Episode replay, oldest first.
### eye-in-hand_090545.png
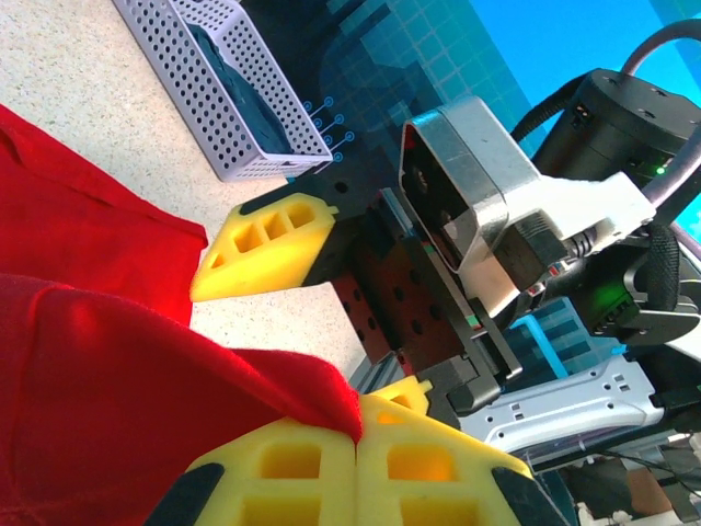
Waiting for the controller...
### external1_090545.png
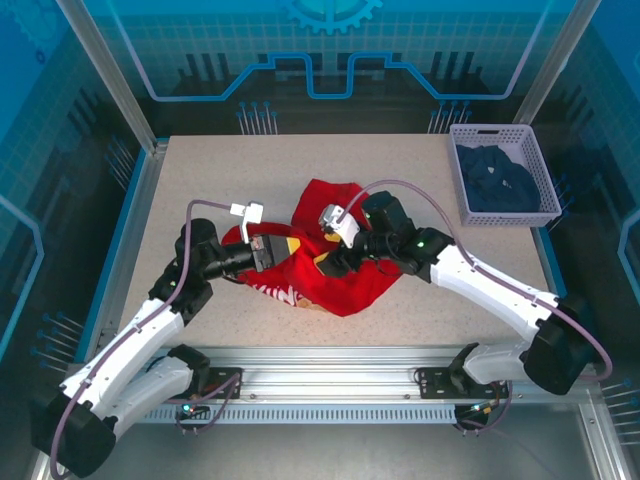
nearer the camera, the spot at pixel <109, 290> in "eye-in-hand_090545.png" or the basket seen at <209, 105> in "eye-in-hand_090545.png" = spot at pixel <109, 290> in "eye-in-hand_090545.png"
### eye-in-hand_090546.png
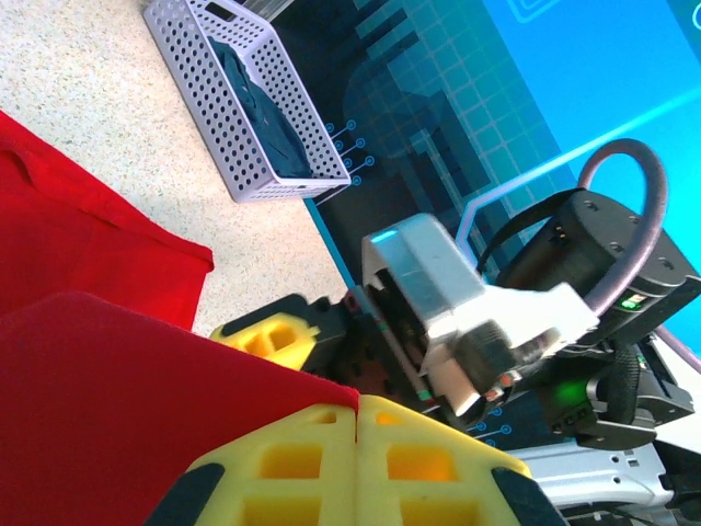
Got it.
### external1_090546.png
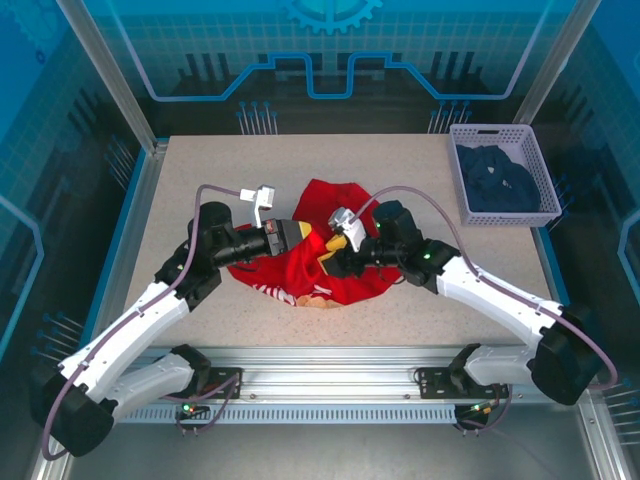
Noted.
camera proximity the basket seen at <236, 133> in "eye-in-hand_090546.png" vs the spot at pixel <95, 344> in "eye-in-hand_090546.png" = spot at pixel <95, 344> in "eye-in-hand_090546.png"
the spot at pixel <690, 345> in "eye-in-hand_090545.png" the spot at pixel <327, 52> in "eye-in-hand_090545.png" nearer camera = spot at pixel <690, 345> in "eye-in-hand_090545.png"
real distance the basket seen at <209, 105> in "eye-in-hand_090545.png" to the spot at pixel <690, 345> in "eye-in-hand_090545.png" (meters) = 0.579
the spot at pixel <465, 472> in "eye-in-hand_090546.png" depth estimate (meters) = 0.062
